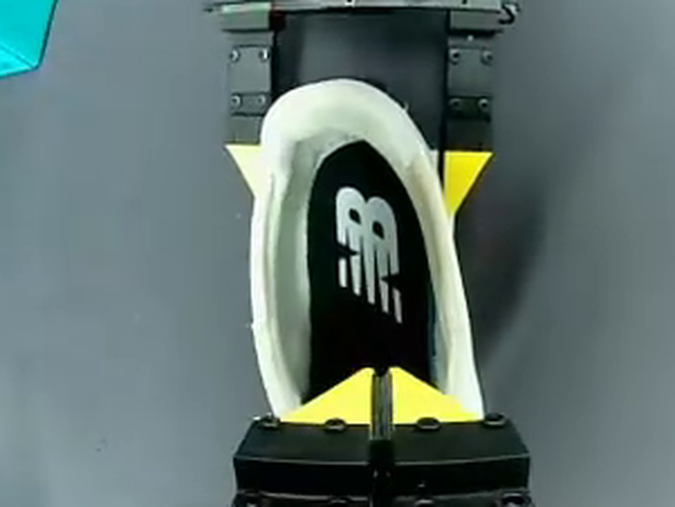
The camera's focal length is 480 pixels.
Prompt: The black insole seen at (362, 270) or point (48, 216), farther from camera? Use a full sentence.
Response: As for the black insole seen at (362, 270) and point (48, 216), the farther away is point (48, 216).

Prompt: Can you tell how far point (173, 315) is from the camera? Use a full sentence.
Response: The distance from the camera to point (173, 315) is 10.1 inches.

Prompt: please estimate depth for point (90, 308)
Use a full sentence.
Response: In camera coordinates, point (90, 308) has a depth of 10.3 inches.

